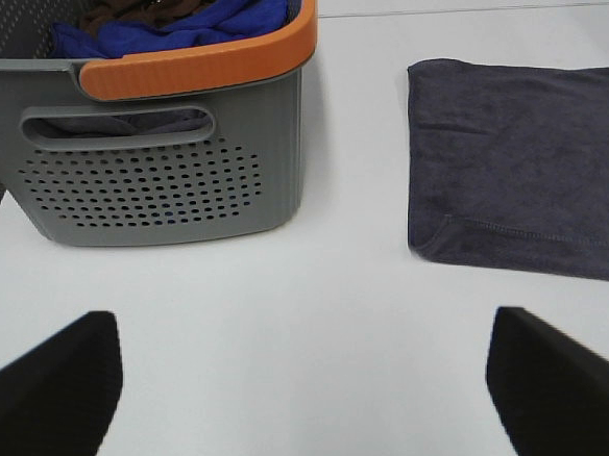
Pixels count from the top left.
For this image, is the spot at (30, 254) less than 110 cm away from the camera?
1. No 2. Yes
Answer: 2
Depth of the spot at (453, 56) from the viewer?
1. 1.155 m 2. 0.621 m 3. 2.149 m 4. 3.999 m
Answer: 2
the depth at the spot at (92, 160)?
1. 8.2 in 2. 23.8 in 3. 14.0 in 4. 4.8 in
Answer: 3
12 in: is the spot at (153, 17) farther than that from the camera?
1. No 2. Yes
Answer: 2
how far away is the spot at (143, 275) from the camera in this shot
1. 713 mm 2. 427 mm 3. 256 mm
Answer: 2
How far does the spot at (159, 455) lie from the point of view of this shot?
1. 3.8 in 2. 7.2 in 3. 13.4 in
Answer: 3
